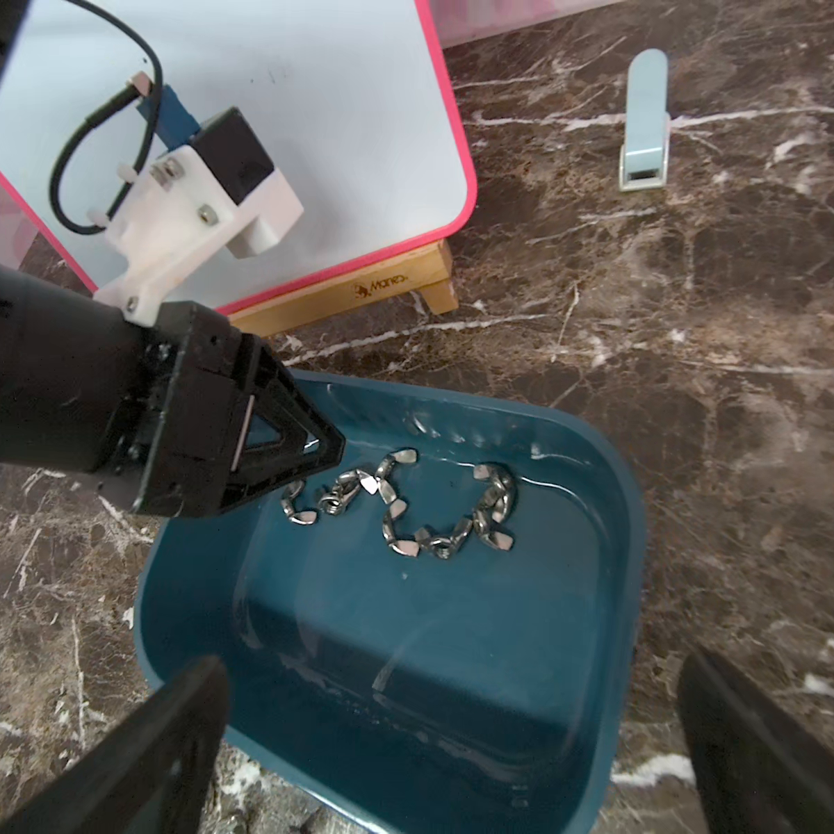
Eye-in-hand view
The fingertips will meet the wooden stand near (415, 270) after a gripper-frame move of 20mm to the left, 37mm up and 223mm forward.
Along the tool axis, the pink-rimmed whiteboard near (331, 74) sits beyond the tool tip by 226mm.
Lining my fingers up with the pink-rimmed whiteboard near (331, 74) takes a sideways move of 60mm to the left.
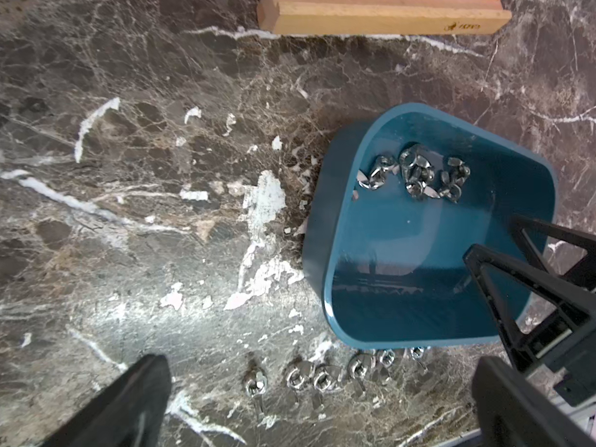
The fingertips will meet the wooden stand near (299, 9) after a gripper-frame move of 11mm to the left, 89mm up and 133mm forward.
